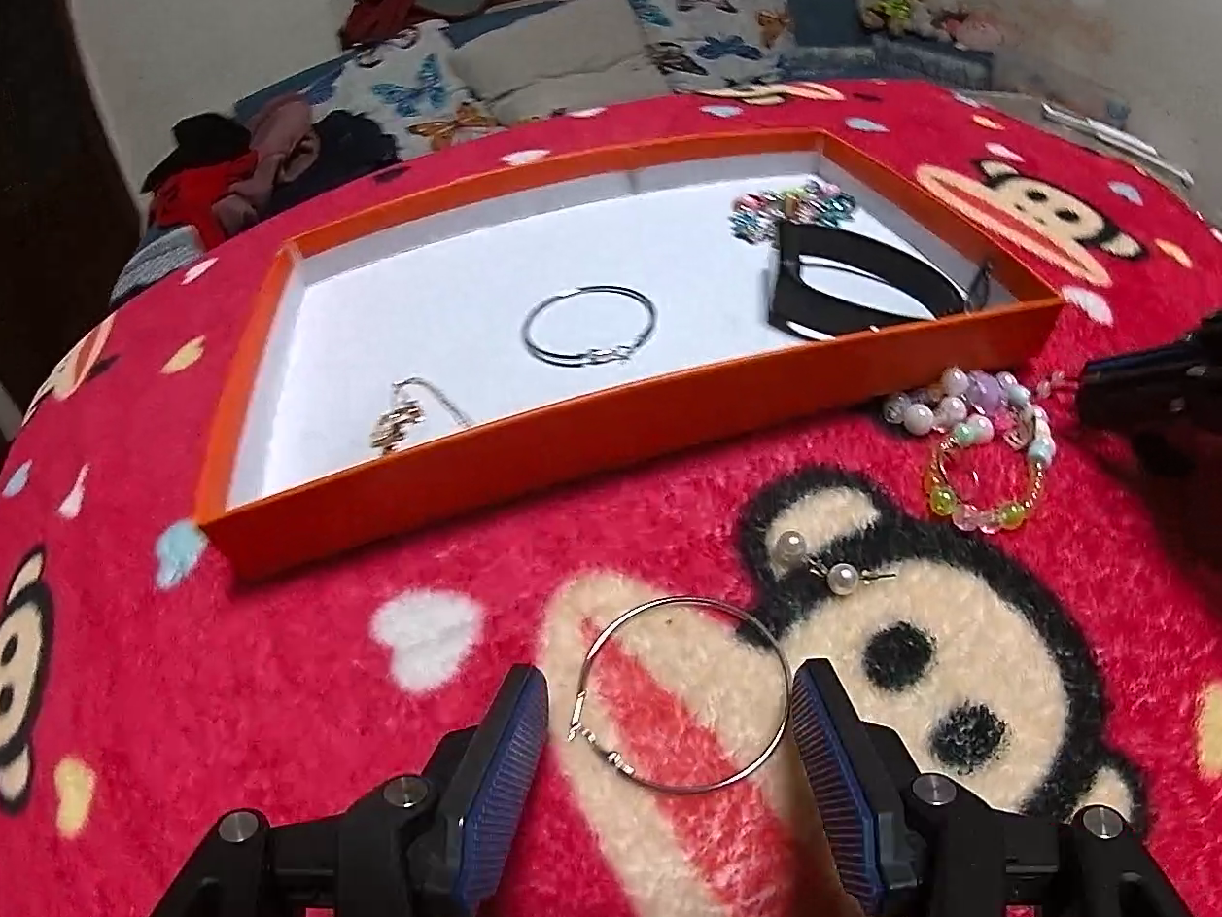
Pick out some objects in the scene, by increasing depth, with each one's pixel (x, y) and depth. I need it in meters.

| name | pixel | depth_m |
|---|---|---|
| orange shallow box | [265, 524] | 0.137 |
| pearl earring | [789, 549] | 0.151 |
| multicolored beaded jewelry | [964, 409] | 0.181 |
| gold chain jewelry | [390, 430] | 0.185 |
| black bangle | [795, 306] | 0.200 |
| multicolored beaded jewelry | [755, 215] | 0.256 |

